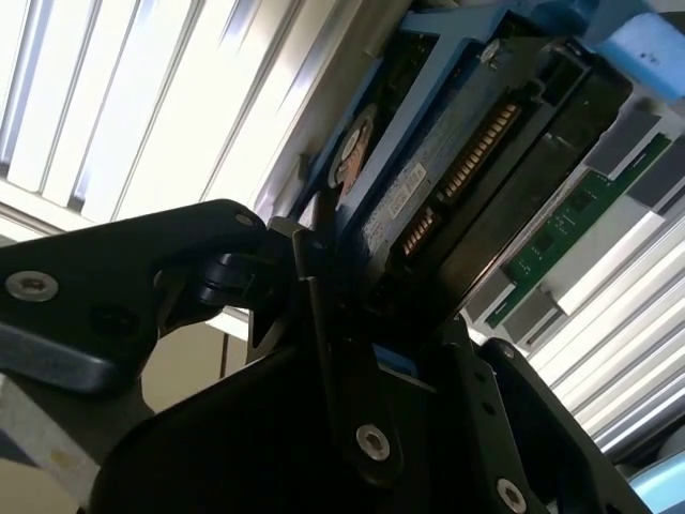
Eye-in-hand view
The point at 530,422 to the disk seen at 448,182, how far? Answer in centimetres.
The actual distance between the point at 530,422 and the disk seen at 448,182 is close to 6.1 centimetres.

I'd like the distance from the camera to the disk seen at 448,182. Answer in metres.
Looking through the camera, the disk seen at 448,182 is about 0.103 metres away.

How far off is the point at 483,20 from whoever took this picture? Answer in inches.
Along the camera's viewing axis, the point at 483,20 is 4.3 inches out.

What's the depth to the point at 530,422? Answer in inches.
The distance from the camera to the point at 530,422 is 4.0 inches.

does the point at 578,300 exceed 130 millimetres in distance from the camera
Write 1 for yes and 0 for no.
1

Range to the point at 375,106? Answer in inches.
The point at 375,106 has a depth from the camera of 6.7 inches.

